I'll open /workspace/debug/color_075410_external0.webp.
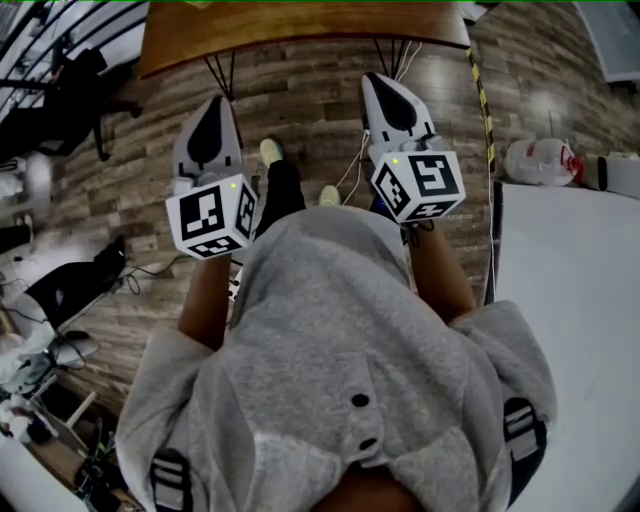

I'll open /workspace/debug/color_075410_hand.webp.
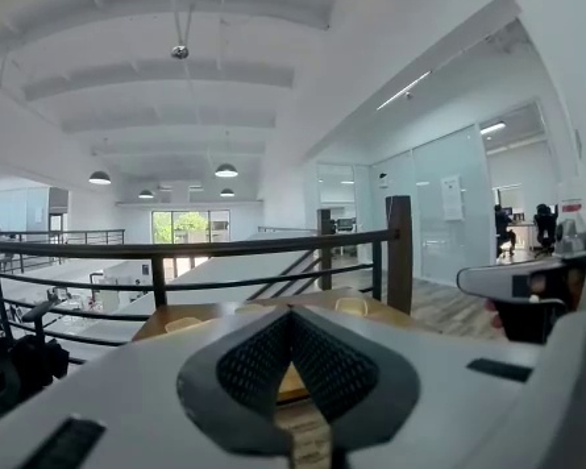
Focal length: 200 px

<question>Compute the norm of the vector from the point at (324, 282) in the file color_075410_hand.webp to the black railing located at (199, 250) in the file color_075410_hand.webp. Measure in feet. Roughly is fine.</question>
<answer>Measured in 3D, the distance from the point at (324, 282) in the file color_075410_hand.webp to the black railing located at (199, 250) in the file color_075410_hand.webp is 7 ft.</answer>
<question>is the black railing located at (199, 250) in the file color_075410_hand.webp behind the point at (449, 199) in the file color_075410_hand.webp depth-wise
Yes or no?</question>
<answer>No.</answer>
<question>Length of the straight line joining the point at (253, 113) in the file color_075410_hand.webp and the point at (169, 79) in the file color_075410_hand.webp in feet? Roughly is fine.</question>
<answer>As the crow flies, the point at (253, 113) in the file color_075410_hand.webp to the point at (169, 79) in the file color_075410_hand.webp is 7 ft.</answer>
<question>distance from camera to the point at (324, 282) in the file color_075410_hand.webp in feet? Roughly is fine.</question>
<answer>The photo places the point at (324, 282) in the file color_075410_hand.webp at a depth of 10 ft.</answer>
